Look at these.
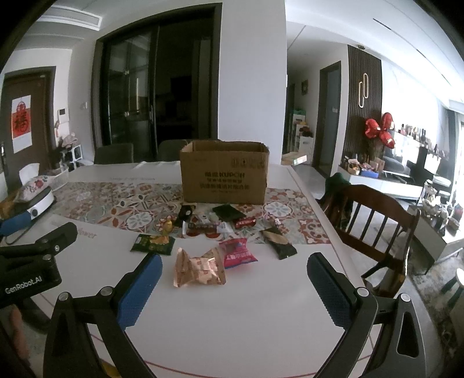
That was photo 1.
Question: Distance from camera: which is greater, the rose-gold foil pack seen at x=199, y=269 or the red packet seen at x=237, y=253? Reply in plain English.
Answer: The red packet is further away.

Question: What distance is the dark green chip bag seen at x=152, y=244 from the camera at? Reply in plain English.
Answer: 328mm or so.

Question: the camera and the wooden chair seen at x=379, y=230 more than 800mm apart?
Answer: Nope.

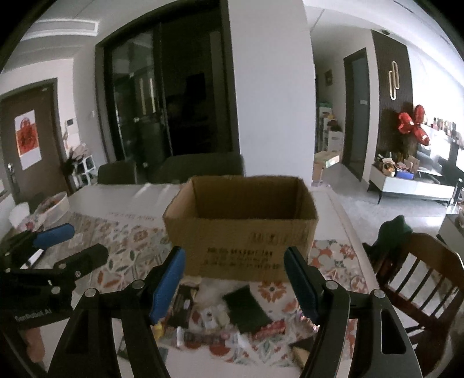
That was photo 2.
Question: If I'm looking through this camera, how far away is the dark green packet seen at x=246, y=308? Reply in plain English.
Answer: 251mm, roughly.

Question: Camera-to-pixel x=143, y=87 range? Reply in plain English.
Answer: Somewhere near 1325mm.

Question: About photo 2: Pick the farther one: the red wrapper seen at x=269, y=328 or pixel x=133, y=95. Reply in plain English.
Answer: Probably pixel x=133, y=95.

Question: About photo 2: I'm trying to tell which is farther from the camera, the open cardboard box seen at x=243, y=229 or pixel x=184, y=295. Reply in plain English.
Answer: Pixel x=184, y=295 is the farther one.

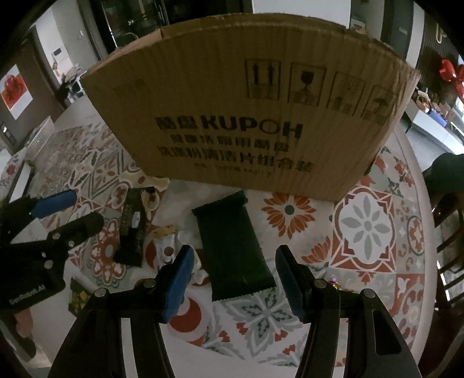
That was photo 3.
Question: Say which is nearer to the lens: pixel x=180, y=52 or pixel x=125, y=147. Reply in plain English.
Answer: The nearer one is pixel x=180, y=52.

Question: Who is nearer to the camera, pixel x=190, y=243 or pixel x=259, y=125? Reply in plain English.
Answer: That's pixel x=259, y=125.

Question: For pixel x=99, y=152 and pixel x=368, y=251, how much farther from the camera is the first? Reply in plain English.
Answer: 123mm more distance.

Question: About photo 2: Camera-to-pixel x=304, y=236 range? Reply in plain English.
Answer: The camera is 234mm from pixel x=304, y=236.

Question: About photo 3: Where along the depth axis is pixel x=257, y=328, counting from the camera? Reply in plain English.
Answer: Approximately 122mm.

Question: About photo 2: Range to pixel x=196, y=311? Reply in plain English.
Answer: I'd say 263mm.

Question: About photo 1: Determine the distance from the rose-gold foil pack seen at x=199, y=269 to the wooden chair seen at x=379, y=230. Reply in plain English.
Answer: That's roughly 574mm.

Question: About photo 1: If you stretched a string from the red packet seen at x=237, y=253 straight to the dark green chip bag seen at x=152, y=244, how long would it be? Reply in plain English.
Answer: Just about 174mm.

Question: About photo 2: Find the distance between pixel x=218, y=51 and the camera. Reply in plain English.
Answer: Estimated at 1108mm.

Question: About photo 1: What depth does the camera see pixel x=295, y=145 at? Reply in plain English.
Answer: About 3662mm from the camera.

